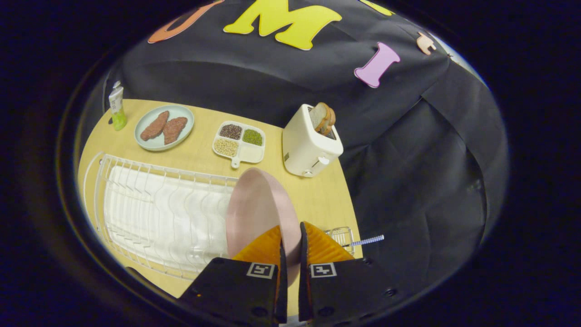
[request] The spoon at [368, 240] and point [268, 66]: how much farther off is the second one? Use a full sentence.
[reply] The extra depth of point [268, 66] over the spoon at [368, 240] is 13.2cm.
[request] Tell me the distance from the viewpoint to the cream toaster at [311, 145]. Use a full sentence.
[reply] The cream toaster at [311, 145] is at a depth of 37.5cm.
[request] Depth to point [312, 62], please. Use a full sentence.
[reply] The picture puts point [312, 62] at a depth of 41.2cm.
[request] When you look at this photo, can you tell me which of the two, point [312, 118] or point [246, 111], is positioned farther away from the camera that took it? Use a full sentence.
[reply] Of point [312, 118] and point [246, 111], the one with the larger depth is point [246, 111].
[request] So how far away from us is point [221, 77] in this picture? Use a full sentence.
[reply] Seen from the camera, point [221, 77] lies at a depth of 39.4cm.
[request] I need the actual distance from point [312, 118] to point [312, 62], not the on-screen one. Use a full sentence.
[reply] The actual distance between point [312, 118] and point [312, 62] is close to 28.2cm.
[request] Kindly provide the distance between the spoon at [368, 240] and the cream toaster at [311, 145]. Use a full sentence.
[reply] The estimated distance from the cream toaster at [311, 145] to the spoon at [368, 240] is 31.6cm.
